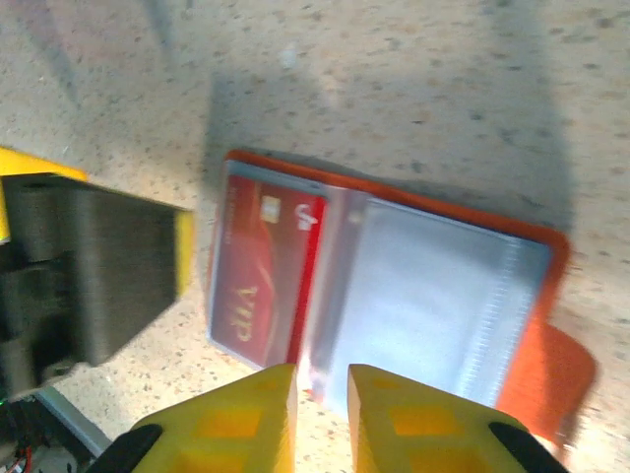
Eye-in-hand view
<question>which of the red credit card at [261, 281] and the spot at pixel [107, 389] does the camera see from farther away</question>
<answer>the spot at pixel [107, 389]</answer>
<question>Distance to the spot at pixel [220, 301] exceeds distance to the spot at pixel [482, 69] by how much?</question>
<answer>approx. 0.063 m</answer>
<question>i need the depth for the spot at pixel [55, 362]</question>
<answer>approx. 0.119 m</answer>
